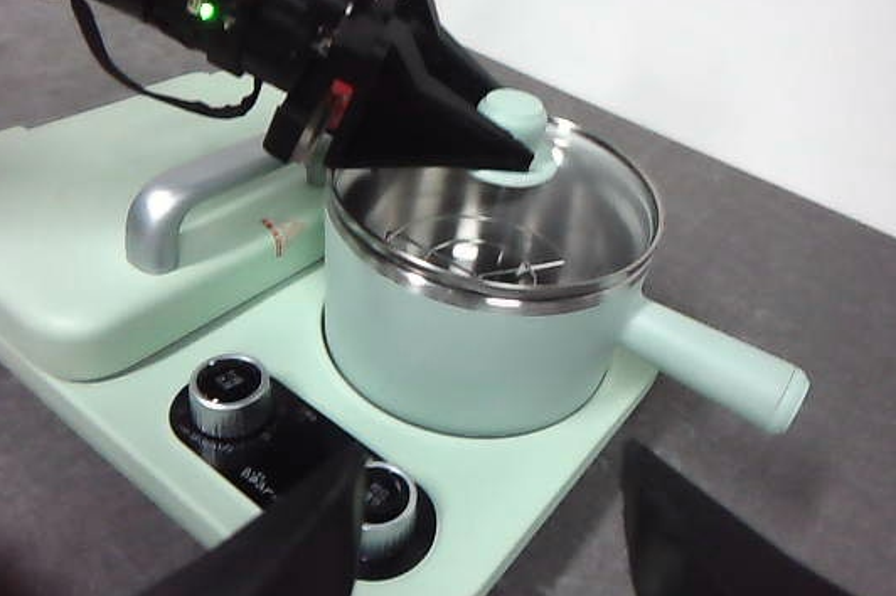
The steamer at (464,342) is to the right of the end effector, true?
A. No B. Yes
A.
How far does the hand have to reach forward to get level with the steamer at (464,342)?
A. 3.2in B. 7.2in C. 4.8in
B.
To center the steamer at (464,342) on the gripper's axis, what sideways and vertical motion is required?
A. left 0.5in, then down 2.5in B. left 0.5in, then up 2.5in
A.
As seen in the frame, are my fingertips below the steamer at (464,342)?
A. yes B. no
A.
